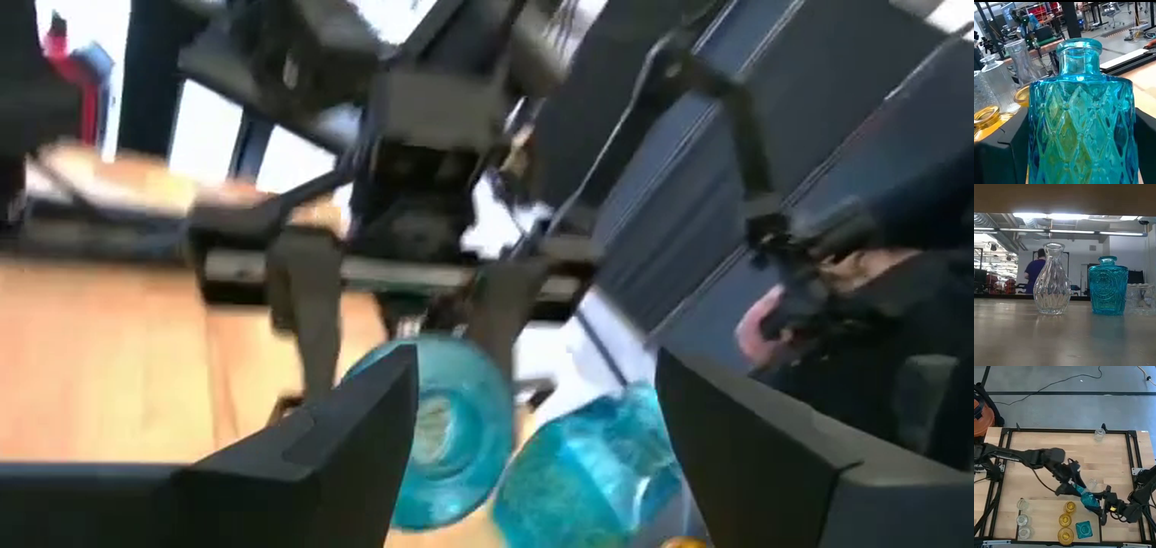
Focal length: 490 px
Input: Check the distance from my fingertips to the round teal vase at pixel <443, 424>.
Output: 6.0 centimeters
